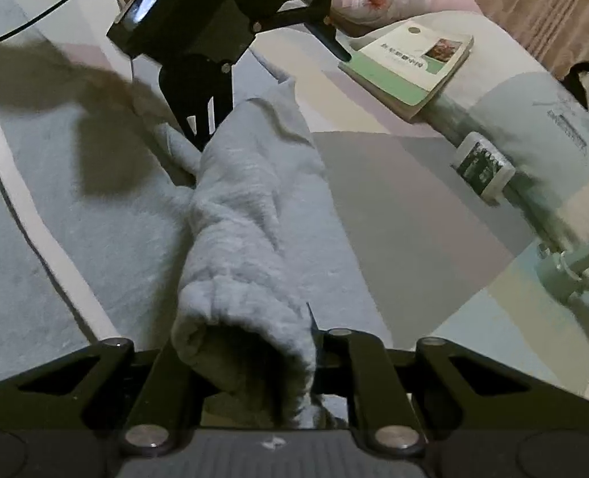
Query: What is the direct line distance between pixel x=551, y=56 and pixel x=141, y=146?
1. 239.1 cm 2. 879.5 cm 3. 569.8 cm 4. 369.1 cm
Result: 1
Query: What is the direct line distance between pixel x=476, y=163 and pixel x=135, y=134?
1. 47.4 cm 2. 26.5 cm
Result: 1
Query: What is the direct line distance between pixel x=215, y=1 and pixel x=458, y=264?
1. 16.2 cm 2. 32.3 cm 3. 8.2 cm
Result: 2
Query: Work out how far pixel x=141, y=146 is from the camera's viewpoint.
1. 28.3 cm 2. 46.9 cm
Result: 1
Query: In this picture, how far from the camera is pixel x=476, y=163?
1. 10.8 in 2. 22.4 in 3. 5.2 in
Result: 2
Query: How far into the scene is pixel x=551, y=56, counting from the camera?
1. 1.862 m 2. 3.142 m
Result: 1
